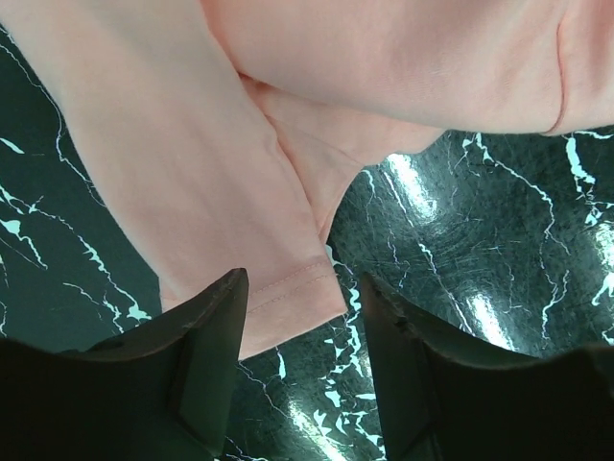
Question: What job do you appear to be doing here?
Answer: I seem to be handling a garment, perhaps to fold it or spread it out.

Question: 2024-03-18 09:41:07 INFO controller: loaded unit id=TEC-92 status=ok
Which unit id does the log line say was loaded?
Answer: The log line says the unit id is TEC-92.

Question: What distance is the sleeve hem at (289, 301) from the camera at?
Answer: roughly 17 centimeters

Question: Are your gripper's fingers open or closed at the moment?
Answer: Open

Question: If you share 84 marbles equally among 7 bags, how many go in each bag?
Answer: Each bag gets 12 marbles.

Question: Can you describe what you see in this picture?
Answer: A pale pink garment with a stitched hem lies on a dark, white-veined marble-look surface, with two black gripper fingers reaching in from the bottom edge.

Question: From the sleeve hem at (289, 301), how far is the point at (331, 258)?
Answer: roughly 3 centimeters

